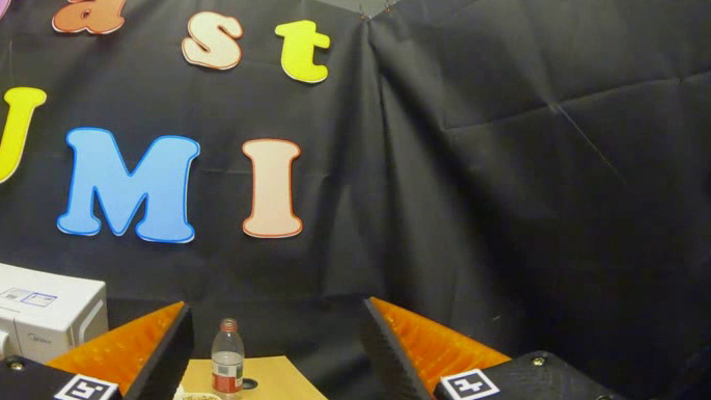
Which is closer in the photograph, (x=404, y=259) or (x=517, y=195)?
(x=517, y=195)

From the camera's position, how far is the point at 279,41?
938mm

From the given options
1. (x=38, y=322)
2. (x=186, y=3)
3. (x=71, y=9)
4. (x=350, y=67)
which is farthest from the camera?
(x=350, y=67)

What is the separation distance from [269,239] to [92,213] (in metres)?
0.458

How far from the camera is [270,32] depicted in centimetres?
92.4

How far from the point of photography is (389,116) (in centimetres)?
99.1

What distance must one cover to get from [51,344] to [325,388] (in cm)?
80.2

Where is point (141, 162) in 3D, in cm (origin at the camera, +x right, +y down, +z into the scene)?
(-51.2, -9.5, 67.9)

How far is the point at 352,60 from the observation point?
105.8 centimetres

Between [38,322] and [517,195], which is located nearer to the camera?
[38,322]

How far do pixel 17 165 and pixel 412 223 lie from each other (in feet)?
3.397

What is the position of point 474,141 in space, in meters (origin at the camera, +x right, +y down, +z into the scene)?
(0.310, -0.156, 0.804)

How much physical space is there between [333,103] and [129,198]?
674 millimetres

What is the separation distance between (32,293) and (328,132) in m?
0.885

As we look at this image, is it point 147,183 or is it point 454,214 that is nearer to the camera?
point 147,183

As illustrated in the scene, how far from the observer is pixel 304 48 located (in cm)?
97.8

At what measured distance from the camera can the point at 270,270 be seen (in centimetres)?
84.0

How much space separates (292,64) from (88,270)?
2.904 ft

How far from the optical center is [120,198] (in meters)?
0.645

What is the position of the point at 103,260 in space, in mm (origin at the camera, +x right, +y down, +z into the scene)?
(-574, 182, 607)

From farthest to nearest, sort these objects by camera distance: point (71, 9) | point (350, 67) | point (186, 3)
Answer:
1. point (350, 67)
2. point (186, 3)
3. point (71, 9)

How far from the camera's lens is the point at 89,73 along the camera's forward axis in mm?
599

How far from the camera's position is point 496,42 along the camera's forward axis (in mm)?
740
